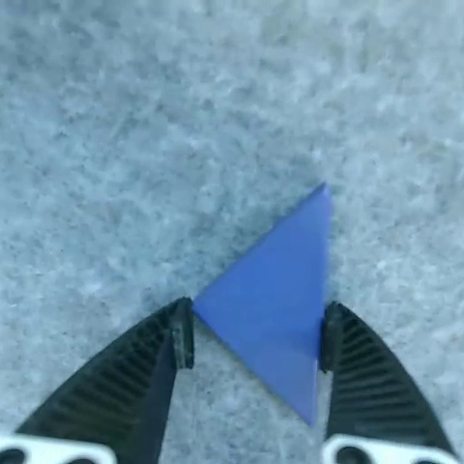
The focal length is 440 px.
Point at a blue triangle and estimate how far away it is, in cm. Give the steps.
Position in the image: (264, 306)
Opposite edges: (199, 295), (324, 305)
Span in pixels = √((324 - 199)² + (305 - 295)²) = 125 px
Real span ≈ 3.3 cm
Depth = focal length · real span / span in pixels = 440 · 3.3 / 125 = 11.6 cm
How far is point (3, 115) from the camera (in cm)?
11.3
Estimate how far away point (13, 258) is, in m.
0.123
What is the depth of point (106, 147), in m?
0.113
